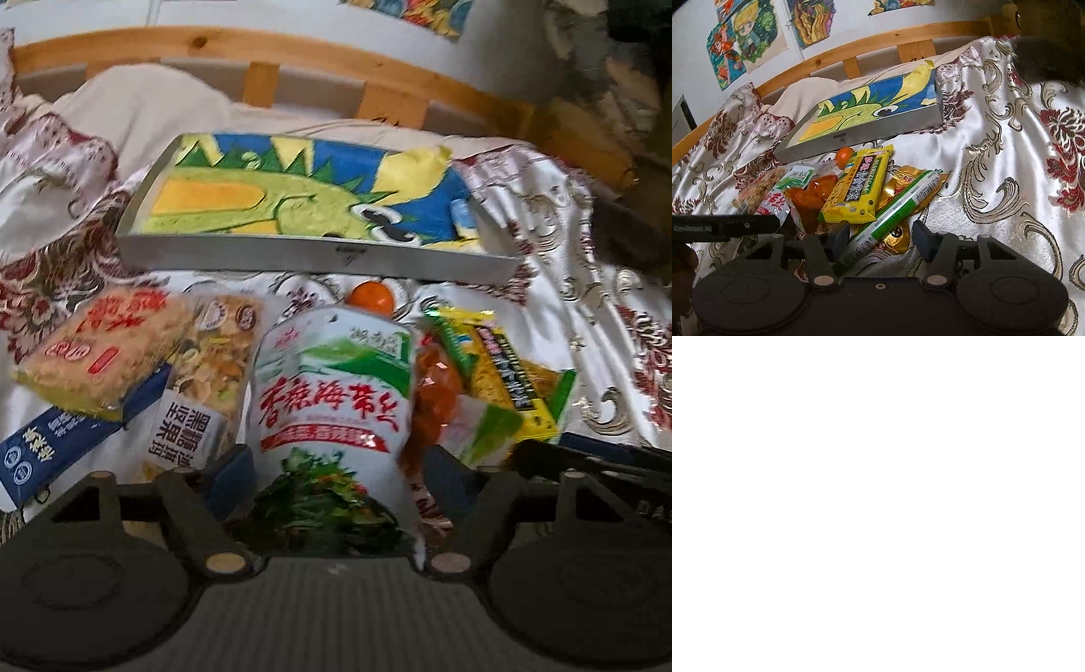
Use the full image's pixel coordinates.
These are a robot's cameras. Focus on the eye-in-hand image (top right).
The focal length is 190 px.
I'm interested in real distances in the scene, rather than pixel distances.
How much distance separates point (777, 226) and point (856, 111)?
35.9cm

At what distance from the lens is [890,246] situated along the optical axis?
158 mm

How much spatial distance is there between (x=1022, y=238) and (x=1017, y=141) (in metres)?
0.13

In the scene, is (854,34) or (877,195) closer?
(877,195)

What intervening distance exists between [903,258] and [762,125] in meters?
0.56

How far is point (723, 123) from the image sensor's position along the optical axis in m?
0.44

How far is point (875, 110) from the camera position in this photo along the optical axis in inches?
15.98

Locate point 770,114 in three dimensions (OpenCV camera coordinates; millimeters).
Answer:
(-347, -203, 513)

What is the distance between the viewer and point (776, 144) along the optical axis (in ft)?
1.35

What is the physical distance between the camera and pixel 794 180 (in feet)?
0.72

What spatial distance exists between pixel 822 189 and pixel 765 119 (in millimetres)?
467

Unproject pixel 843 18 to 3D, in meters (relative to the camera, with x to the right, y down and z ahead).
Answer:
(-0.134, -0.574, 0.506)

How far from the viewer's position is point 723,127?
446mm

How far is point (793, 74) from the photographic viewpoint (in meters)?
0.60

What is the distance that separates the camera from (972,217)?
0.15m

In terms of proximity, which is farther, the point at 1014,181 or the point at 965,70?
the point at 965,70

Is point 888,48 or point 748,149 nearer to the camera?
point 748,149
